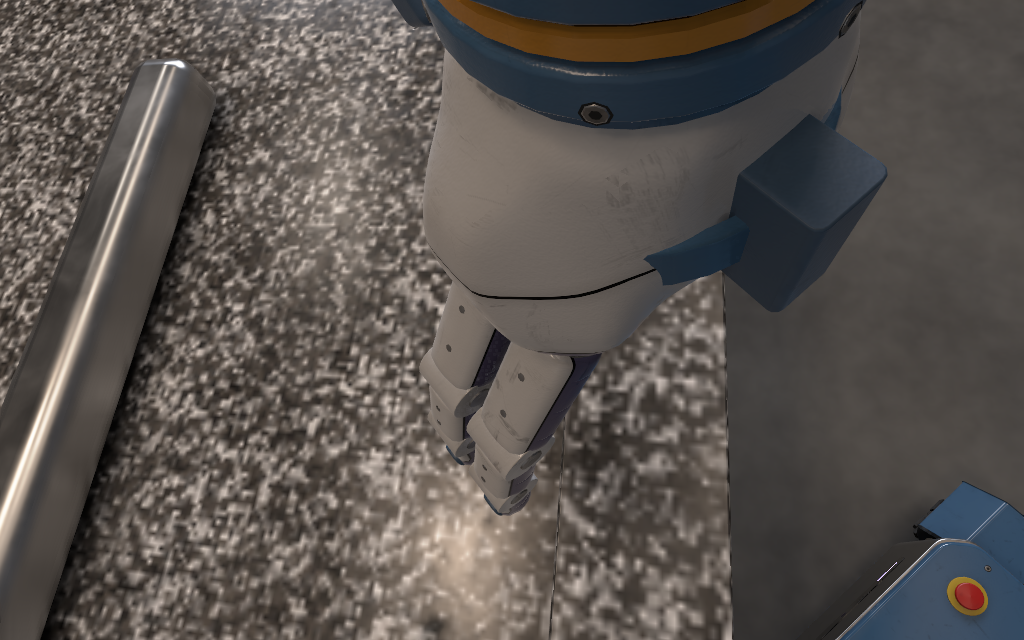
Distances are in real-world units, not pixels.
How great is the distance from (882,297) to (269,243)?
1.208 meters

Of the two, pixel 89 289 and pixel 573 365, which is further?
pixel 89 289

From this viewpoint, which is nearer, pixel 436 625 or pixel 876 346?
pixel 436 625

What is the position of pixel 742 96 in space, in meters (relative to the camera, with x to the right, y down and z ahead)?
(0.026, -0.025, 0.069)

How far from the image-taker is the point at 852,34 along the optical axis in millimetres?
82

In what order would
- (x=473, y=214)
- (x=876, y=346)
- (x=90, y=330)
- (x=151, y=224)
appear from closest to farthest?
1. (x=473, y=214)
2. (x=90, y=330)
3. (x=151, y=224)
4. (x=876, y=346)

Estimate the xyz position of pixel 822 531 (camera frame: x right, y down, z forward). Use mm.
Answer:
(567, 386, 1115)

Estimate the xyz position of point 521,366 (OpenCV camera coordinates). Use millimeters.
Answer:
(2, 11, 138)

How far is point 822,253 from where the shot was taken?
0.093m

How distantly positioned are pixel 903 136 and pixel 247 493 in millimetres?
1509

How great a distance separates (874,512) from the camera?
1110 mm

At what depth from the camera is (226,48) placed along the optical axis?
607mm

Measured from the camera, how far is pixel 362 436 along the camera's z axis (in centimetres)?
43.2

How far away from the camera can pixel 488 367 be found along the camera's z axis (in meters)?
0.161

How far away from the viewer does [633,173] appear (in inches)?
3.19

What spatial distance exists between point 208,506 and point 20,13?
0.647 metres

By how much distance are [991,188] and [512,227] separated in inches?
62.33

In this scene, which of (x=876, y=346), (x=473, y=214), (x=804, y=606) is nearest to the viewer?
(x=473, y=214)

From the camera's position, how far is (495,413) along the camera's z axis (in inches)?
6.03

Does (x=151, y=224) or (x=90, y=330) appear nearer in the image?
(x=90, y=330)

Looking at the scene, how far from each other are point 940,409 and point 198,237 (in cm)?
126.8

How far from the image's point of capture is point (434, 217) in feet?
0.326

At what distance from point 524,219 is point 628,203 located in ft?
0.050
